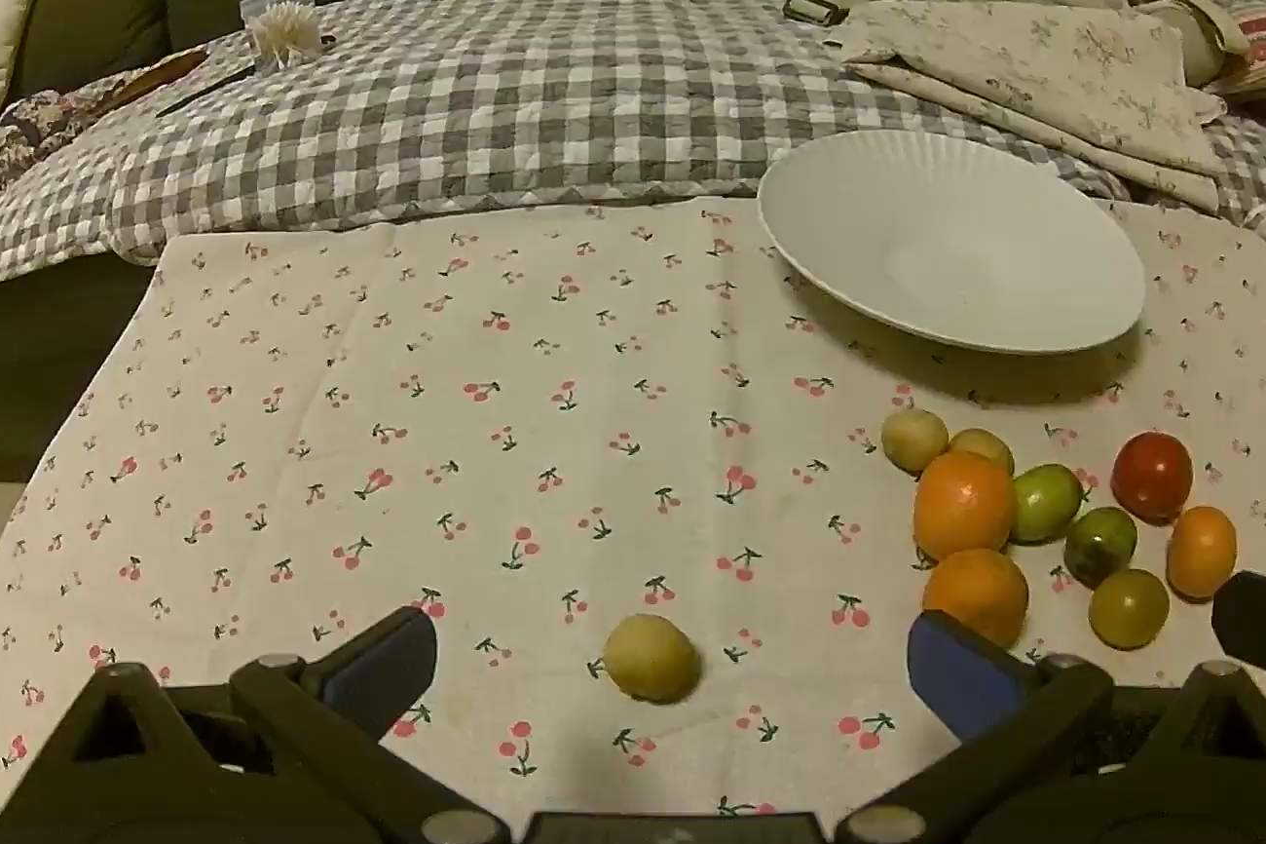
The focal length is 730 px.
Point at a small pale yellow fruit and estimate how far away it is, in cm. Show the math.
Pixel: (646, 658)
Edges: (624, 692), (678, 629)
Apparent span = sqrt((678 - 624)^2 + (692 - 629)^2) = 83 px
True span ≈ 2.7 cm
Depth = focal length * true span / apparent span = 730 * 2.7 / 83 = 23.7 cm
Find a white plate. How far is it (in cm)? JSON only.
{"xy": [949, 240], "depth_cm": 38.9}
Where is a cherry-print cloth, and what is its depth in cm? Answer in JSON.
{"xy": [533, 429], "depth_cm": 30.7}
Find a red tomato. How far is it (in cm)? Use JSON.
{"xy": [1149, 481], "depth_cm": 25.1}
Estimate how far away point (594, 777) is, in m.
0.205
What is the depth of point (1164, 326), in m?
0.343
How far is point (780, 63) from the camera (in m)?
0.451
